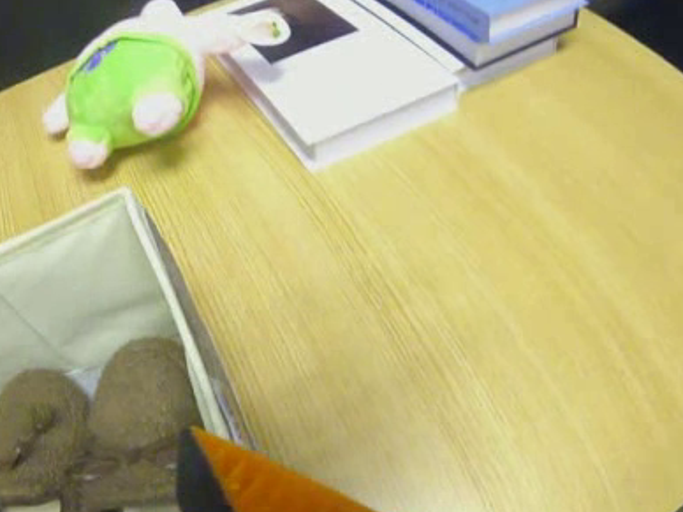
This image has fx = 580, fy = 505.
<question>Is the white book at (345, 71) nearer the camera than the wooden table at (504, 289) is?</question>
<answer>nope</answer>
